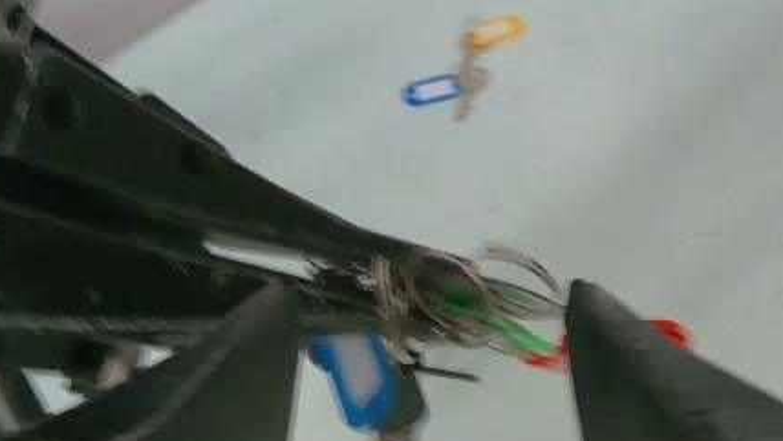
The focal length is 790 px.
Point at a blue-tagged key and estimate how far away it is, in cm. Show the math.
Position in the image: (352, 357)
Endpoints: (335, 391), (391, 361)
Span in the image = sqrt((391 - 335)^2 + (391 - 361)^2) = 64 px
Physical span ≈ 1.9 cm
Distance = focal length * physical span / span in the image = 790 * 1.9 / 64 = 23.5 cm
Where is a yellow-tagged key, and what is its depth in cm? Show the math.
Position in the image: (496, 30)
Endpoints: (468, 40), (523, 22)
Span in the image = sqrt((523 - 468)^2 + (40 - 22)^2) = 58 px
Physical span ≈ 4.9 cm
Distance = focal length * physical span / span in the image = 790 * 4.9 / 58 = 66.7 cm
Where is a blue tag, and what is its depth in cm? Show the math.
Position in the image: (438, 88)
Endpoints: (402, 97), (459, 83)
Span in the image = sqrt((459 - 402)^2 + (97 - 83)^2) = 59 px
Physical span ≈ 4.7 cm
Distance = focal length * physical span / span in the image = 790 * 4.7 / 59 = 62.9 cm
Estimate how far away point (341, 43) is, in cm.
67.8
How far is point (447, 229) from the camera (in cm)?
57.1
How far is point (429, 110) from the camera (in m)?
0.63
